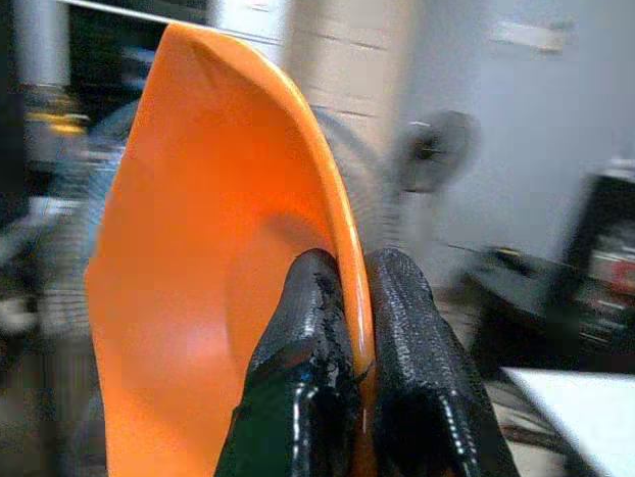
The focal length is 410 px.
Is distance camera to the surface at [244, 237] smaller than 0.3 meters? Yes
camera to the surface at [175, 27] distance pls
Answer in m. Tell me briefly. Approximately 0.117 meters.
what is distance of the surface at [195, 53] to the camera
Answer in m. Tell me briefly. Estimated at 0.114 meters.
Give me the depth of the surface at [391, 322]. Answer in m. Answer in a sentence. Its depth is about 0.067 meters.
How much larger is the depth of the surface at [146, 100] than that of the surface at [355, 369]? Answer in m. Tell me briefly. Around 0.070 meters deeper.
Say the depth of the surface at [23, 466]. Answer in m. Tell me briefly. Estimated at 0.856 meters.
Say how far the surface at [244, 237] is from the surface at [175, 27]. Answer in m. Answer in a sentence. That's roughly 0.069 meters.
